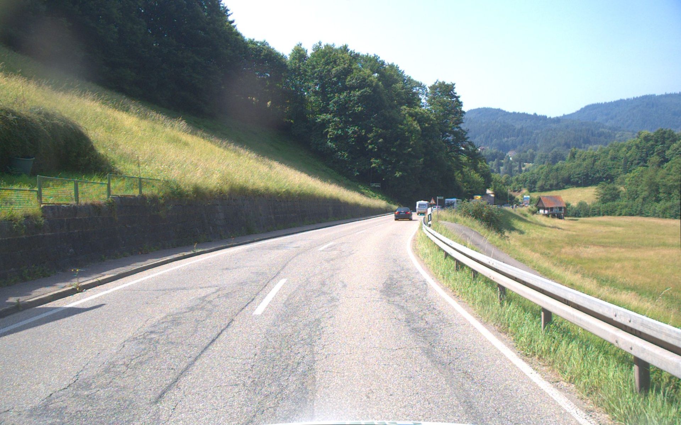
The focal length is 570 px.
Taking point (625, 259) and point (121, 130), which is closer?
point (121, 130)

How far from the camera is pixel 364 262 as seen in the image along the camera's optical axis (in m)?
15.3

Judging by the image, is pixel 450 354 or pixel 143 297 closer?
pixel 450 354

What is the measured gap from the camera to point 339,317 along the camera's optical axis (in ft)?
26.0

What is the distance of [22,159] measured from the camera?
18.0 meters

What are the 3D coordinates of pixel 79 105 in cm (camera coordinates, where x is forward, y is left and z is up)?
(3099, 1445, 536)

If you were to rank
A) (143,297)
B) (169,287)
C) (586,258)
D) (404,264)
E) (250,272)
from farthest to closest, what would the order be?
(586,258), (404,264), (250,272), (169,287), (143,297)

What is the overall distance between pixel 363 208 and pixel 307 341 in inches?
2805

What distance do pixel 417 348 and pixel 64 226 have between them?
10.4 meters

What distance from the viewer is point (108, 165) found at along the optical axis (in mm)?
21020

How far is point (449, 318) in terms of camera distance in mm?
7997

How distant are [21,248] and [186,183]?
453 inches

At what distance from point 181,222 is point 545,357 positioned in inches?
706

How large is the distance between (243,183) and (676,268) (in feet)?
185

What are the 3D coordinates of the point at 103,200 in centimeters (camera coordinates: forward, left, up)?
(1643, 698, 22)

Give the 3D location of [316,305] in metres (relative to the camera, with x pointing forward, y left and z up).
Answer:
(8.94, 0.47, -1.44)

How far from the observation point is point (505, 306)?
791 cm

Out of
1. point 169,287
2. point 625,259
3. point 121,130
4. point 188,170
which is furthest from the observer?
point 625,259

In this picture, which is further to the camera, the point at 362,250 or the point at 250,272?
the point at 362,250

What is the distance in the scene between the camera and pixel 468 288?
388 inches

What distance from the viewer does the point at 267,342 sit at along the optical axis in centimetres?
661

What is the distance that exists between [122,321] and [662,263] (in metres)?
73.4

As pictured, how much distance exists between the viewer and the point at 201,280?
39.9 feet
